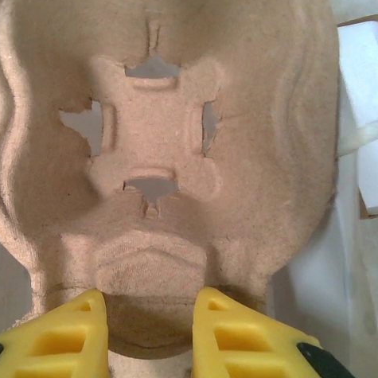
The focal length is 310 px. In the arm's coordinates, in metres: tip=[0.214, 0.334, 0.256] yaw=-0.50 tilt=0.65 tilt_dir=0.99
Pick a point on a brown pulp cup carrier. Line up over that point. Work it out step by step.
Brown pulp cup carrier: pixel (149, 155)
Spot straight below the gripper: (151, 308)
Error right in the image ≈ 0.002 m
Error up in the image ≈ 0.056 m
Image right, in the arm's axes = (cos(yaw), sin(yaw)) = (cos(-0.50), sin(-0.50)) = (0.878, -0.479)
Image up, in the arm's axes = (-sin(yaw), cos(yaw)) = (0.479, 0.878)
Move = error right * image right + error up * image up = 0.002 * (0.878, -0.479) + 0.056 * (0.479, 0.878) = (0.029, 0.048) m
New position = tip + move = (0.214, 0.334) + (0.029, 0.048) = (0.243, 0.382) m
Distance to move = sqrt(0.029^2 + 0.048^2) = 0.056 m
Already lined up (within 0.02 m)? 0.056 >= 0.02, so no
